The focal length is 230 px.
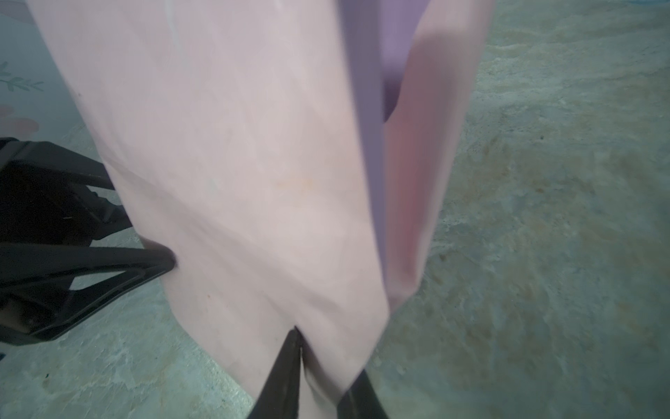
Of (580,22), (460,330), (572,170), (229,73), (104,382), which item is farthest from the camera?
(580,22)

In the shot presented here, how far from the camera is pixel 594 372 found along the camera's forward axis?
14.2 cm

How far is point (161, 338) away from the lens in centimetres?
22.1

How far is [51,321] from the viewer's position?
0.406ft

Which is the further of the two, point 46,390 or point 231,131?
point 46,390

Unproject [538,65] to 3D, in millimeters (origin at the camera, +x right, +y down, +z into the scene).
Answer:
(225, -137, 238)

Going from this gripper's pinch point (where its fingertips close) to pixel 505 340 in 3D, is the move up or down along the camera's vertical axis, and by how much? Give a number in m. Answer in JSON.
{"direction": "down", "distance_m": 0.033}

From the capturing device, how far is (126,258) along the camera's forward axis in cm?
11.7

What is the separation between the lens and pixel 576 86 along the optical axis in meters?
0.219

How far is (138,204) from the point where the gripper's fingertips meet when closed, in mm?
111

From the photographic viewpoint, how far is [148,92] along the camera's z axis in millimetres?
67

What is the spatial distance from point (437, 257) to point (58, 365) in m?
0.380

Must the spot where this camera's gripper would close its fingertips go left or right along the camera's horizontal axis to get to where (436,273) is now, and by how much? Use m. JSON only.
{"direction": "right", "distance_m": 0.095}

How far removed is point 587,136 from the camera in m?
0.198

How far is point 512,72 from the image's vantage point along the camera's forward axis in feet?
0.795

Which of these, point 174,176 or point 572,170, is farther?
point 572,170

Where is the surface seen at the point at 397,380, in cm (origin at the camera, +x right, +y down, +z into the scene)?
(5.6, 11.1, 16.4)

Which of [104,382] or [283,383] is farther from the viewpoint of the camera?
[104,382]

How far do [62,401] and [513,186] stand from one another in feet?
1.467

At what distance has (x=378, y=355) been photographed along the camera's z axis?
0.172m

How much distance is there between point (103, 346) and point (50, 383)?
6.2 cm

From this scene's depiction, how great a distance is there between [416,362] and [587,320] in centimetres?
11.1

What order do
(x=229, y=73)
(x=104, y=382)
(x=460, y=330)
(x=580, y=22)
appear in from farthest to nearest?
1. (x=580, y=22)
2. (x=104, y=382)
3. (x=460, y=330)
4. (x=229, y=73)

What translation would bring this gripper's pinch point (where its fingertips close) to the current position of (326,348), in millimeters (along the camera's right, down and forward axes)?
(4, -8, -19)

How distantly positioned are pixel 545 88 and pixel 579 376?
228 mm

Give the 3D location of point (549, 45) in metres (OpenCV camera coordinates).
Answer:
(0.242, -0.159, 0.244)
